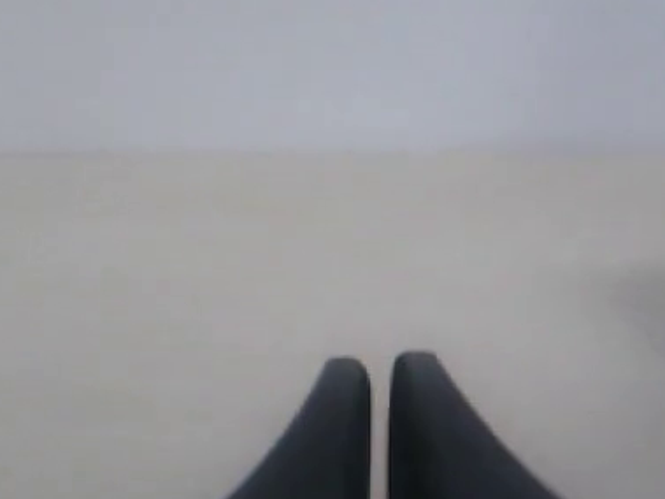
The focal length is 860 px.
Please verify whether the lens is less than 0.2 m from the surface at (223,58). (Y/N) N
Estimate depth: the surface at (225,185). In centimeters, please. Around 46.2 cm.
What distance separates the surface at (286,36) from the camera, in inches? Looks like 17.5 in.
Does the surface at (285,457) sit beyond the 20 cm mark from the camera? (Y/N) N
